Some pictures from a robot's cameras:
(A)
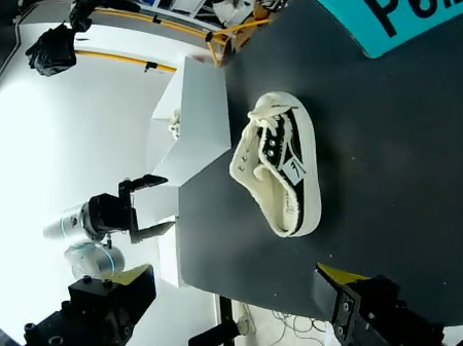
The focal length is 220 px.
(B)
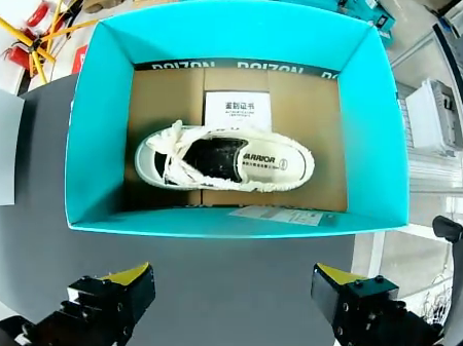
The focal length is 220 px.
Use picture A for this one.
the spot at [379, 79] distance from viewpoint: 0.238 m
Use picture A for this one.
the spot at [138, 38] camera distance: 1.753 m
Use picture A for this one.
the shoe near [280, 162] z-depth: 0.297 m
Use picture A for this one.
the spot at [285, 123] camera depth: 0.327 m
